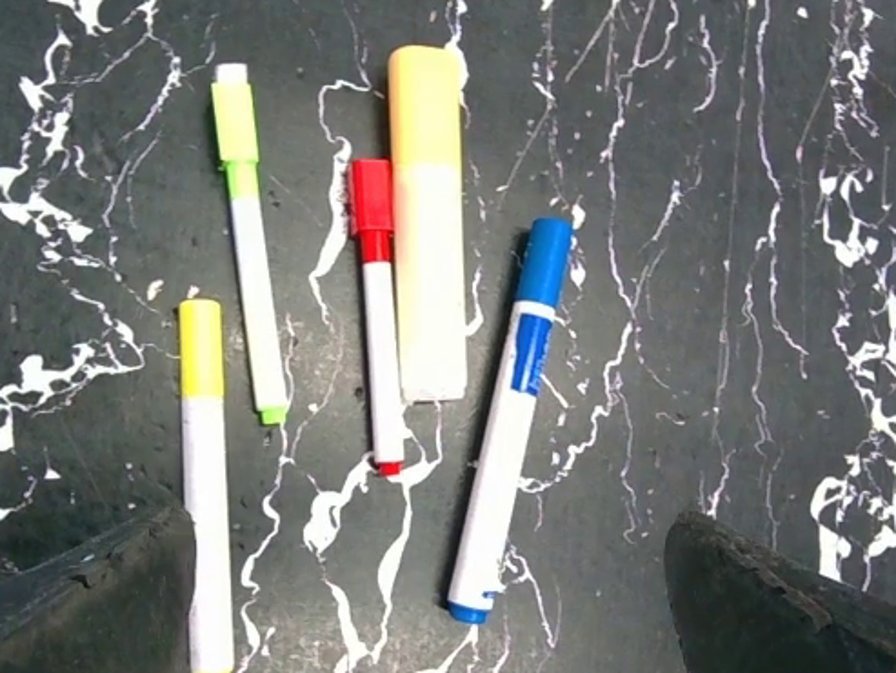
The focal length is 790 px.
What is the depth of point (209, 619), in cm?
24.4
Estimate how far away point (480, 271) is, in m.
0.28
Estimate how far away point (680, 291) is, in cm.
31.1
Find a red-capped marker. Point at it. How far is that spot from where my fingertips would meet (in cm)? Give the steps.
Where the fingertips would meet: at (427, 525), depth ≈ 14.9 cm
Red-capped marker: at (371, 188), depth ≈ 25.8 cm
Ahead = object depth - fingertip depth = 25.8 - 14.9 = 10.9 cm
Right of the fingertips ≈ -2.0 cm
Down from the fingertips ≈ -9.7 cm
Distance = √(ahead² + right² + down²) = √(10.9² + (-2.0)² + (-9.7)²) = 14.7 cm
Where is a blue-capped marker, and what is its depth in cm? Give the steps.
Position in the image: (484, 537)
Opposite edges: (467, 620), (556, 219)
Apparent span = √((556 - 467)² + (620 - 219)²) = 411 px
Actual span ≈ 14.2 cm
Depth = focal length × actual span / apparent span = 790 × 14.2 / 411 = 27.3 cm
